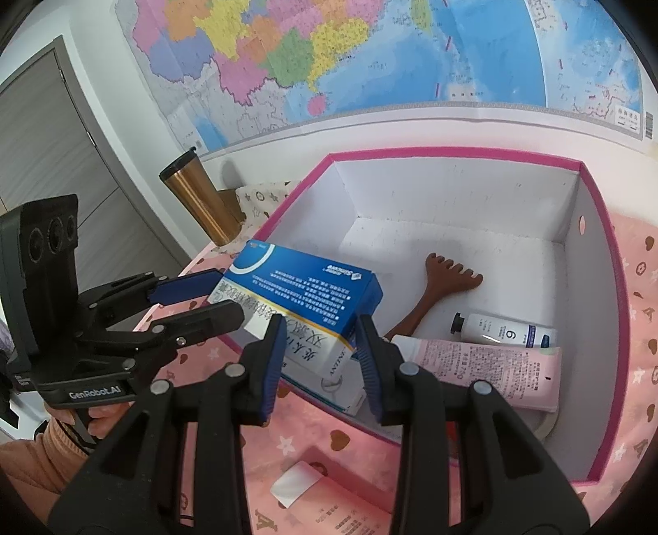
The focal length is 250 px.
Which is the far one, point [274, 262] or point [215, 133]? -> point [215, 133]
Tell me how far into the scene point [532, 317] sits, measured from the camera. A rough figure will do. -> 162 mm
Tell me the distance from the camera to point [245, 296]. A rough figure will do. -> 155 mm
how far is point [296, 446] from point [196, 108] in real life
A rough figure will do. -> 596 mm
